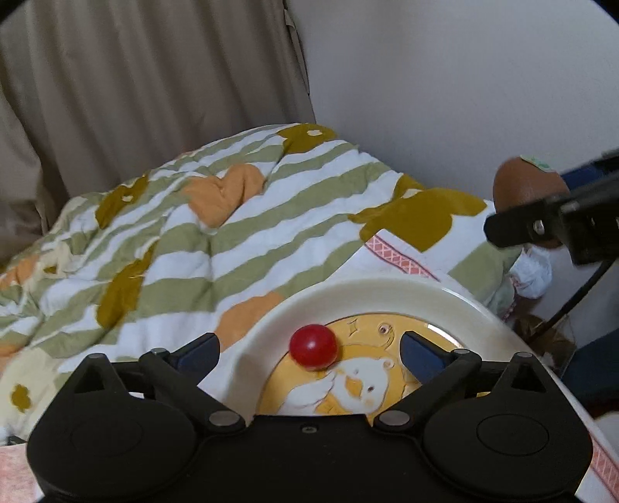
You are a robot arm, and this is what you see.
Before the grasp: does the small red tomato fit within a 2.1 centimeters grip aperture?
No
